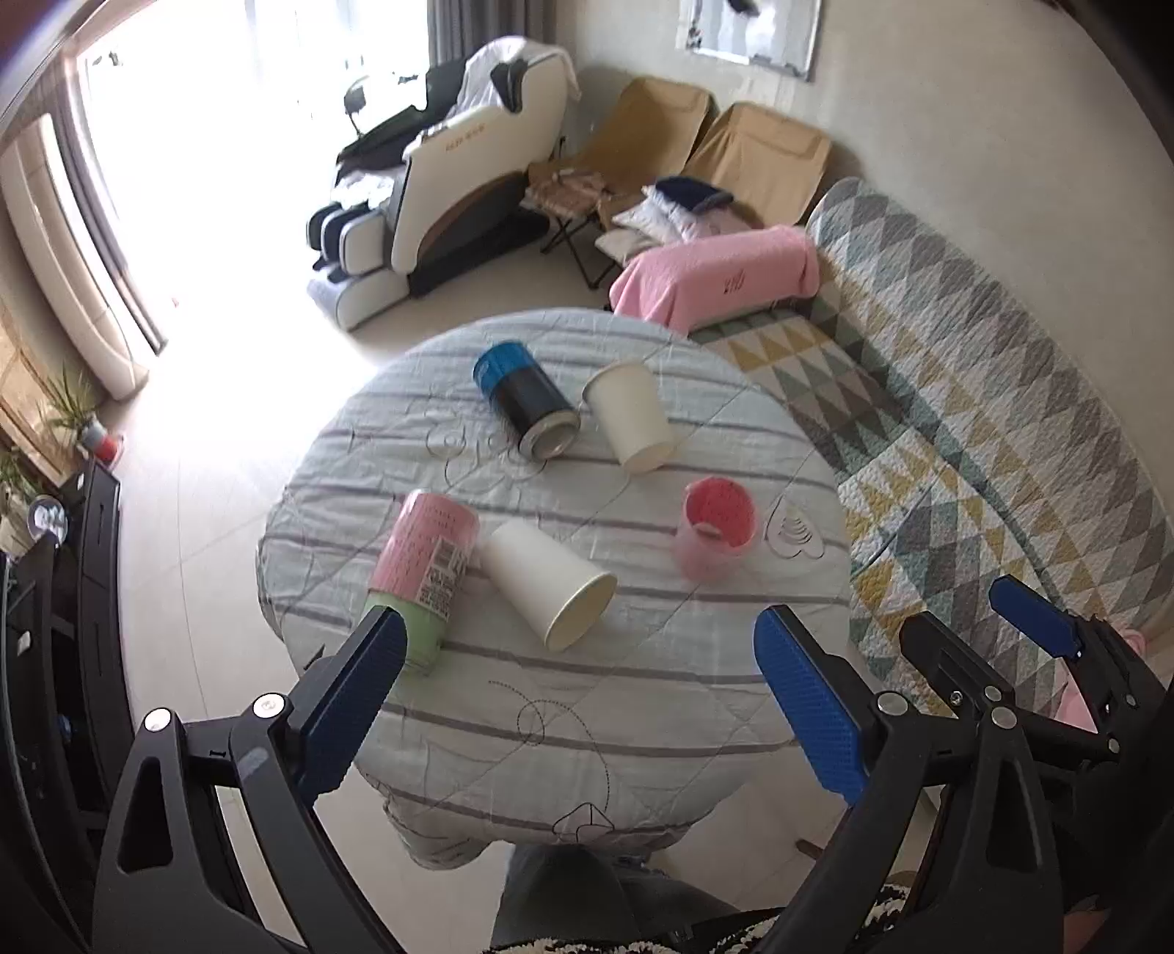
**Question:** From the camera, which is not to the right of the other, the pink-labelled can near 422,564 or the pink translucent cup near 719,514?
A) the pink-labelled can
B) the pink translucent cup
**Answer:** A)

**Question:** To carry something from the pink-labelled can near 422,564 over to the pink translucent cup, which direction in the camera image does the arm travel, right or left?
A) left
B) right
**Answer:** B)

